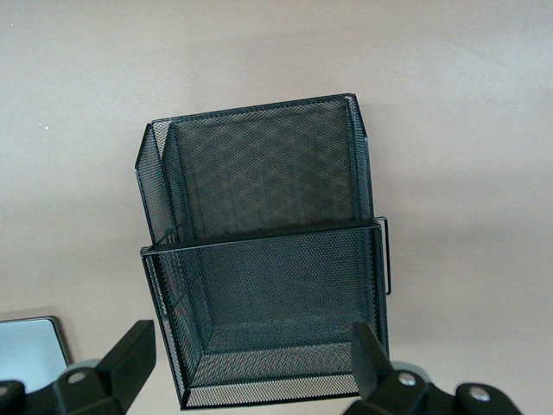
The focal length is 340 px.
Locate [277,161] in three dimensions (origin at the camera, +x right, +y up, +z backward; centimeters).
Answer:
(-0.1, 6.6, -46.6)

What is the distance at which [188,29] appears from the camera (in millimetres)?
432

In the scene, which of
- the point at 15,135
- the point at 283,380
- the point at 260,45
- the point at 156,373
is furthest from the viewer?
the point at 156,373

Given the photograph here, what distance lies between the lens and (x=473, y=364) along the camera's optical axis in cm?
53.2

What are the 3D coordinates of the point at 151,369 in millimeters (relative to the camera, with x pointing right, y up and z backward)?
(-55, -70, -144)

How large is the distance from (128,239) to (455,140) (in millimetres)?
492

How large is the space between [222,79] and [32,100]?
0.884ft

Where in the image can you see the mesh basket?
(260, 172)

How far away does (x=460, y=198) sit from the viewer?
47.0cm

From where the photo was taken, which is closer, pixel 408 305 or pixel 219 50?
pixel 219 50

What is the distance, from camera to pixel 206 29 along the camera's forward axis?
1.416ft

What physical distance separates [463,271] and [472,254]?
0.028 metres

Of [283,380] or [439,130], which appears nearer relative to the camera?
[283,380]

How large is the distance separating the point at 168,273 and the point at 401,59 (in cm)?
39.7

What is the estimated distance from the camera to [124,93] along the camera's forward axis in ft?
1.490

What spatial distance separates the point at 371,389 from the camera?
0.385 feet

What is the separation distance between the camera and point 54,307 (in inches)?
21.16

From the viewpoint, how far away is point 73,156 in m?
0.477
